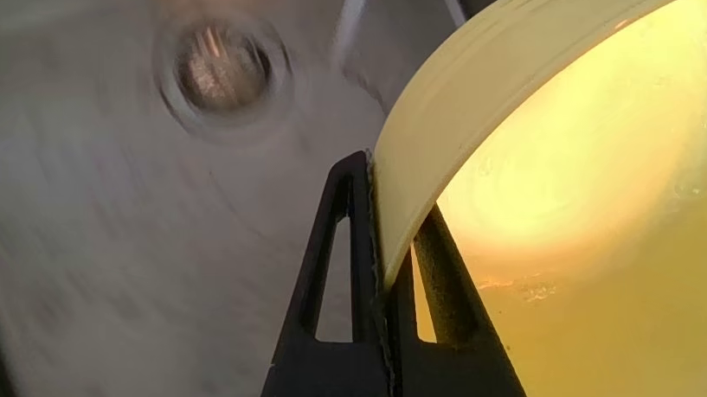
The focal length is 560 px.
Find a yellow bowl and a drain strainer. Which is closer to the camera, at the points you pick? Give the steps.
Yellow bowl: at (626, 127), depth ≈ 15.7 cm
Drain strainer: at (222, 64), depth ≈ 52.5 cm
Depths: 15.7 < 52.5
Closer to the camera: yellow bowl
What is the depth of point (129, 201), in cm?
47.9
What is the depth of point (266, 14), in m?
0.544
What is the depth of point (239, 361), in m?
0.462
